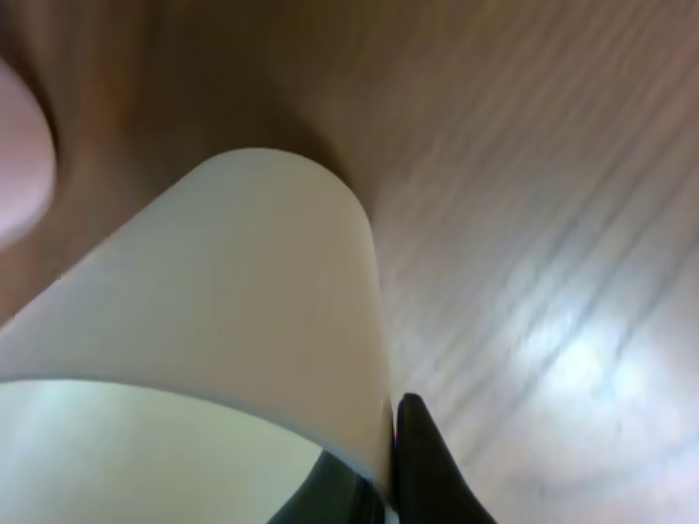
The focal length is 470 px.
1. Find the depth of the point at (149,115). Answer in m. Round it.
0.14 metres.
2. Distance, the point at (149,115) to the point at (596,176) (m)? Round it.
0.13 metres.
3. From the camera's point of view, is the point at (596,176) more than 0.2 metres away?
No.
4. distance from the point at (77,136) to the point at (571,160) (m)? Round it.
0.14 metres.
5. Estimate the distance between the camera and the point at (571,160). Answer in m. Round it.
0.13 metres.
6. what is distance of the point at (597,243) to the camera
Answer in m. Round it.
0.14 metres.
